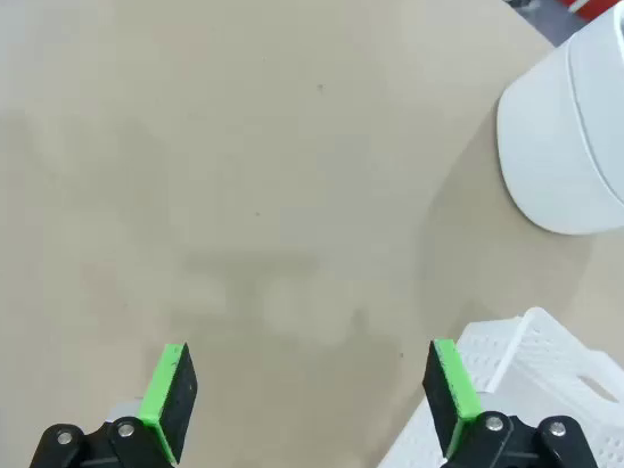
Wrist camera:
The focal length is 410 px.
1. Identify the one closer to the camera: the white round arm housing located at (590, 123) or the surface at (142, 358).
Pretty sure it's the white round arm housing located at (590, 123).
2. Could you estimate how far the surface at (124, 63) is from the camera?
The camera is 10 inches from the surface at (124, 63).
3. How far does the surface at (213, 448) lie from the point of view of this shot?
I'd estimate 9 inches.
